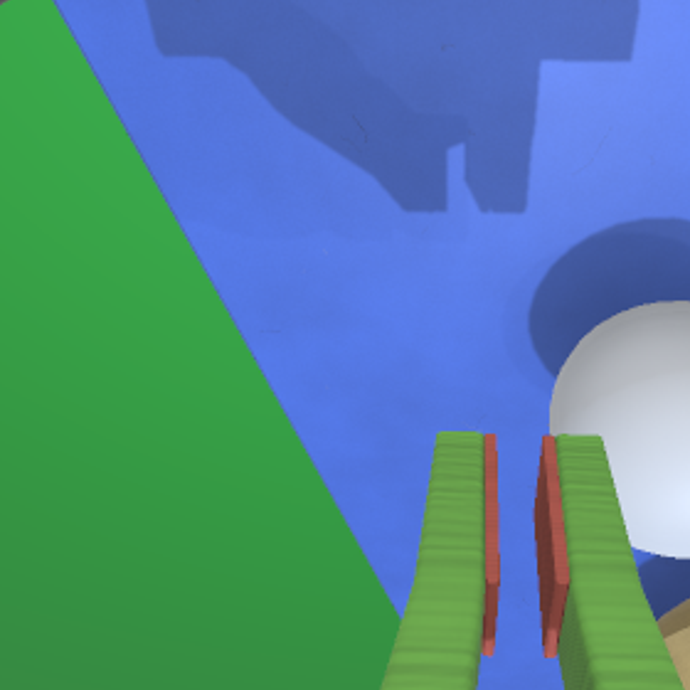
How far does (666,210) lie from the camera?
0.585ft

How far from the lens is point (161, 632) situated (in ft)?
7.15

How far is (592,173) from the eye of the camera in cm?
17.5

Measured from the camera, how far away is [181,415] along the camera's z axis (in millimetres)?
1547

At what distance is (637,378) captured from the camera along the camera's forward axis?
16.1cm

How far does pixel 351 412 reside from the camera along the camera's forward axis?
0.807ft

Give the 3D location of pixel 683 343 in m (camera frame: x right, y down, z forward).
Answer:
(0.079, 0.000, 0.160)

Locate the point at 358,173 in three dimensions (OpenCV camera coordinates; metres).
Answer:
(0.004, -0.044, 0.185)

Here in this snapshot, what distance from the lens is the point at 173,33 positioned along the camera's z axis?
168 millimetres

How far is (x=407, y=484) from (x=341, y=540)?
61.94 inches

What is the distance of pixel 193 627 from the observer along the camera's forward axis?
84.38 inches

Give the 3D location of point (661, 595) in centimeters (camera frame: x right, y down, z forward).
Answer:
(13.5, 10.6, 29.8)

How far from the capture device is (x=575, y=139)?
16.9cm
